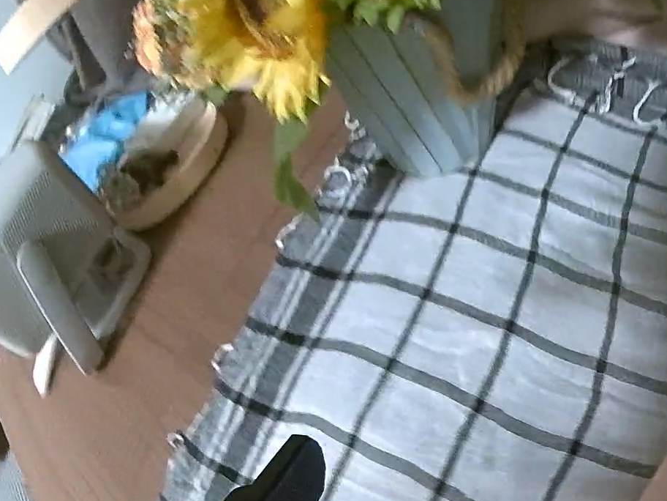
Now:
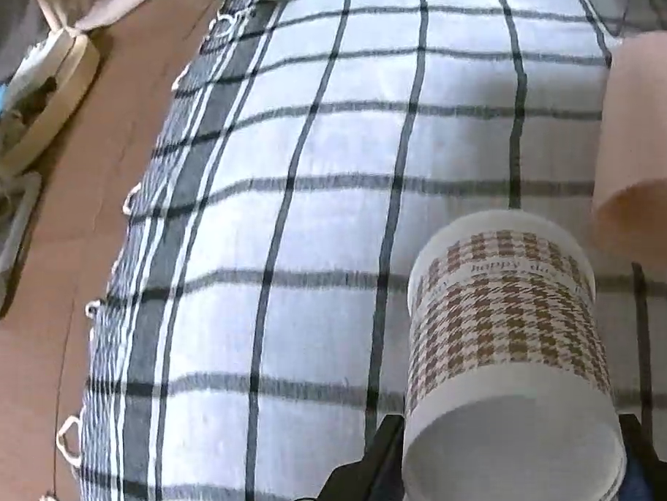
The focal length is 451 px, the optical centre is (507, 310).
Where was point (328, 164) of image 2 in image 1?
[386, 440]
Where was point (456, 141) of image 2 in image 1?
[503, 465]
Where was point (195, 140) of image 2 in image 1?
[283, 335]
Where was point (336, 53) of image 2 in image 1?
[429, 292]
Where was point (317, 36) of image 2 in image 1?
[418, 255]
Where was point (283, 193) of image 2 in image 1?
[345, 447]
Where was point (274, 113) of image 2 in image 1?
[355, 349]
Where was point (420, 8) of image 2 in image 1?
[529, 254]
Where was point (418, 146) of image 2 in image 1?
[469, 457]
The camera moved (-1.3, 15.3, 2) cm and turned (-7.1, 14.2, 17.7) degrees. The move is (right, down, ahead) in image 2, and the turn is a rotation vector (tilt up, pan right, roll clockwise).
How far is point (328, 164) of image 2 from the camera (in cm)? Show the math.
In image 1: (386, 440)
Lens distortion: too large to triangulate
Depth by eye ≈ 22.1 cm
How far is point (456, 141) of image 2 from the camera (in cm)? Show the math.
In image 1: (503, 465)
Lens distortion: too large to triangulate
Depth by eye ≈ 22.8 cm
